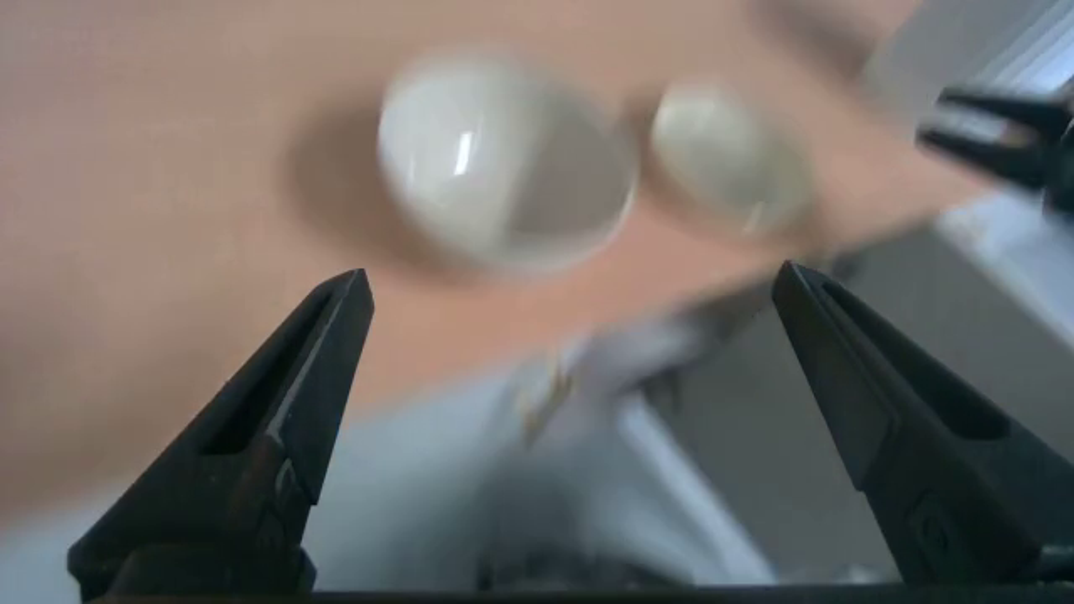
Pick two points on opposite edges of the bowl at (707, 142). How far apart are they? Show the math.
Physical size ≈ 13.7 cm
Edges: (659, 101), (796, 220)
Size in the image = √((796 - 659)² + (220 - 101)²) = 181 px
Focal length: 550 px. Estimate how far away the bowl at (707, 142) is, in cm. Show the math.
Depth = focal length × physical size / size in the image = 550 × 13.7 / 181 = 41.6 cm
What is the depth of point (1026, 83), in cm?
48.2
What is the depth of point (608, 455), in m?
1.10
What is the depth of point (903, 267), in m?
0.58
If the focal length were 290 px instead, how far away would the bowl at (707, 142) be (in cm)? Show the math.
Depth = focal length × physical size / size in the image = 290 × 13.7 / 181 = 22.0 cm
